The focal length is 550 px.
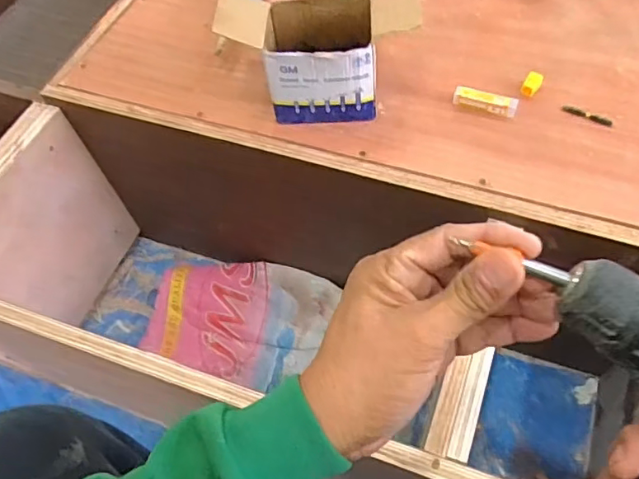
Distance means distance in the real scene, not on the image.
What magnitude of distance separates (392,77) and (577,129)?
9.17 inches

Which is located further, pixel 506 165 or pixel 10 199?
pixel 10 199

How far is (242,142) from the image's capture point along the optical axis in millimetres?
670

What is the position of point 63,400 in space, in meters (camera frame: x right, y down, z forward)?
(-0.400, 0.253, 0.881)

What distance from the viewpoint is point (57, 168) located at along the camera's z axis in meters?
0.763

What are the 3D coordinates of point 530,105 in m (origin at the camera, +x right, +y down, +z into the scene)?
(0.255, -0.161, 0.652)

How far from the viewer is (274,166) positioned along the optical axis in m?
0.682

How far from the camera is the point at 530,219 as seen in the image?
0.587 m

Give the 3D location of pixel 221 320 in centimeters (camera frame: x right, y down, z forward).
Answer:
(-15.6, 12.9, 88.5)

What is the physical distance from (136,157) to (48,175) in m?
0.114

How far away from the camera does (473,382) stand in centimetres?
50.6

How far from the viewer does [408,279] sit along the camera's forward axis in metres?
0.292

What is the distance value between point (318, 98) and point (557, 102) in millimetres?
290

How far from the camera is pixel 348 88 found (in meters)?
0.623

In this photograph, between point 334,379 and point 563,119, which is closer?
point 334,379

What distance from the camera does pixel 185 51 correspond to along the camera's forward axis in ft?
2.515

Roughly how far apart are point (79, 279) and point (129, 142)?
23.0 centimetres

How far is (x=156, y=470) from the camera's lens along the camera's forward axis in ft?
0.912

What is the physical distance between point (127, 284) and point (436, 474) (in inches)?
26.41

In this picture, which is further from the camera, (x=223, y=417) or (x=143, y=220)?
(x=143, y=220)

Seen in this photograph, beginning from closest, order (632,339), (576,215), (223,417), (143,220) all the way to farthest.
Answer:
(632,339)
(223,417)
(576,215)
(143,220)

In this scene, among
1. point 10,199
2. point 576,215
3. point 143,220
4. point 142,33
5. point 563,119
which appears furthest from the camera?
point 143,220

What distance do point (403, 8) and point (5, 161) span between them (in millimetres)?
509
